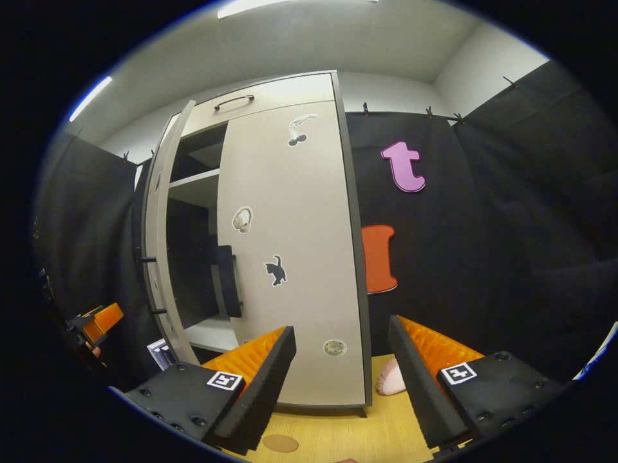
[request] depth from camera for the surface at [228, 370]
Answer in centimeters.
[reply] 7.9 cm
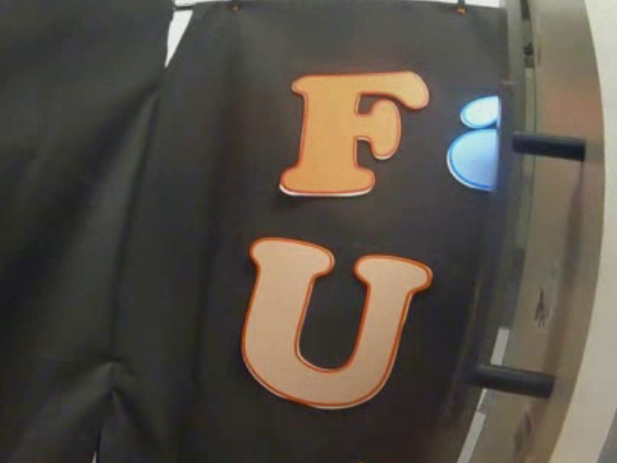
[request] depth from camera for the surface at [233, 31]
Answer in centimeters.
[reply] 109.0 cm
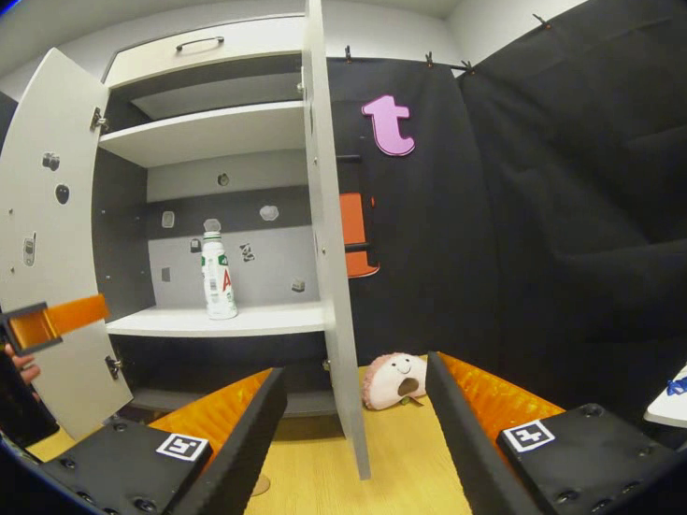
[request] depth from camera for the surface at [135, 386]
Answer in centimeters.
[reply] 55.3 cm
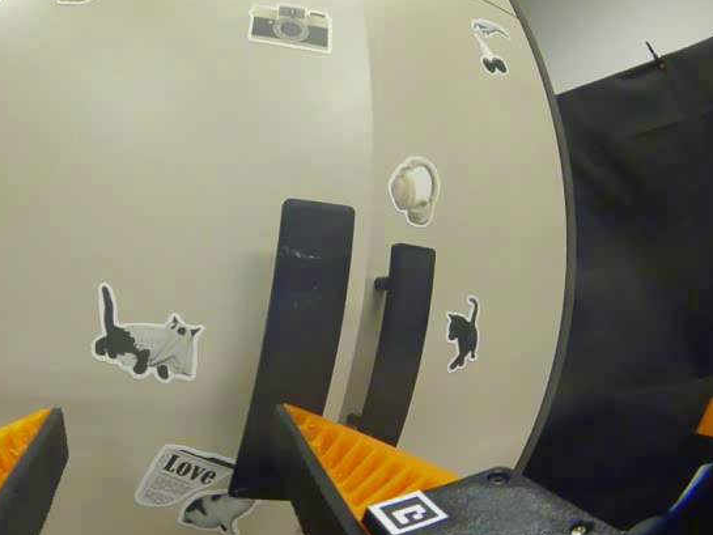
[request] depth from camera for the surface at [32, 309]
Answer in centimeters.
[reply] 15.5 cm
